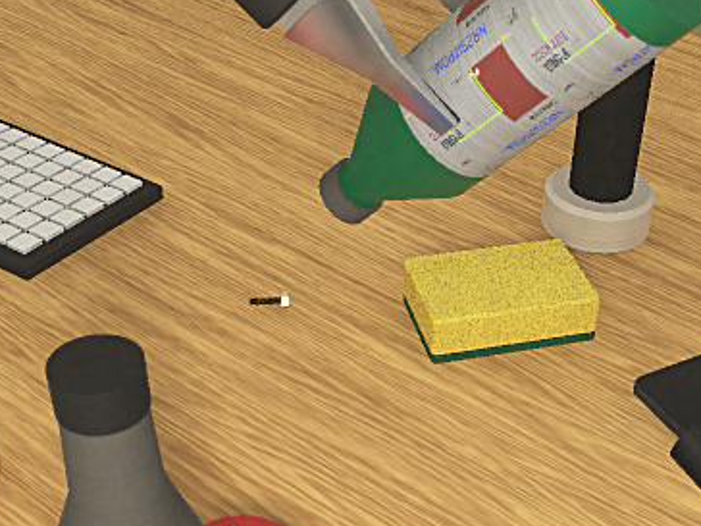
Where along the depth axis is the sponge at x=499, y=299, counting from the camera? Tell me briefly.
Looks like 0.740 metres.
Estimate how far from the lens the point at x=257, y=158 is. Answer in a sentence.
I'd estimate 0.951 metres.
What distance separates the sponge at x=499, y=299 from the bottle at x=530, y=51? Tell me briefly.
approx 0.289 metres
